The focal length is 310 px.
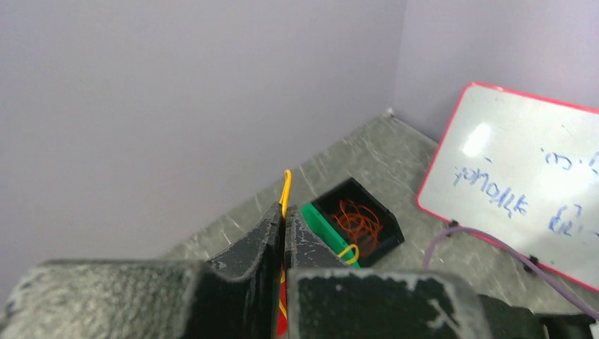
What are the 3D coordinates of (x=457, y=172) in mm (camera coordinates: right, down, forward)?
(345, 3, 659)

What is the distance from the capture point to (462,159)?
65.2cm

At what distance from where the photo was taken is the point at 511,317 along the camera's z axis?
0.311 m

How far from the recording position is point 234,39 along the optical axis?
0.544 metres

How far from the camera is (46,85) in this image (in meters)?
0.421

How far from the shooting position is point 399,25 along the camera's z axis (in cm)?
78.7

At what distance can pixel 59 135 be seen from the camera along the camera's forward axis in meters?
0.465

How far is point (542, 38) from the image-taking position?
0.567 m

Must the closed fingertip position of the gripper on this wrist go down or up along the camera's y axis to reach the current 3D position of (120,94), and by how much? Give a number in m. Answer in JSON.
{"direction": "up", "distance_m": 0.139}

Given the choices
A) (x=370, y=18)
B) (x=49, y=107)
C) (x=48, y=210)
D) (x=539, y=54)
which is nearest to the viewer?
(x=49, y=107)

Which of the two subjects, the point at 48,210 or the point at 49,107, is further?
the point at 48,210

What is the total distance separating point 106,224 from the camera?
60.5 centimetres

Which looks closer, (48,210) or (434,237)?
(48,210)

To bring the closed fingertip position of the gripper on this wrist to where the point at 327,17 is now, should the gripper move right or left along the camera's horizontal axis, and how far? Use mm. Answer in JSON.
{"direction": "right", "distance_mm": 66}

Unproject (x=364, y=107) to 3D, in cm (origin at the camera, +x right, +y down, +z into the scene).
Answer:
(19.7, -19.0, 90.8)

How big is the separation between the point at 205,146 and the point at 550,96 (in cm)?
71.0

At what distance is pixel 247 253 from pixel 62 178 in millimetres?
568

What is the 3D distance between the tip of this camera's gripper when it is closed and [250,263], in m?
0.074

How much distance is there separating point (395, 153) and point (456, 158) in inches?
8.53

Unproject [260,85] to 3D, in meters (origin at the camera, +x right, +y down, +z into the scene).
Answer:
(-0.080, -0.178, 0.636)

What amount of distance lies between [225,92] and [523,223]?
64.3cm

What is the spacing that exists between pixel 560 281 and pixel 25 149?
38.18 inches

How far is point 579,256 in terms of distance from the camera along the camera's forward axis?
557 millimetres

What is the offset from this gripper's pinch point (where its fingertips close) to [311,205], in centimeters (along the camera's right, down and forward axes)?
(3.6, 5.8, 53.7)

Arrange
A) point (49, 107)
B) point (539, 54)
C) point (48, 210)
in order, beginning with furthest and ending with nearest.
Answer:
point (539, 54)
point (48, 210)
point (49, 107)

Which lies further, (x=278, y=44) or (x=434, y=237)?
(x=434, y=237)
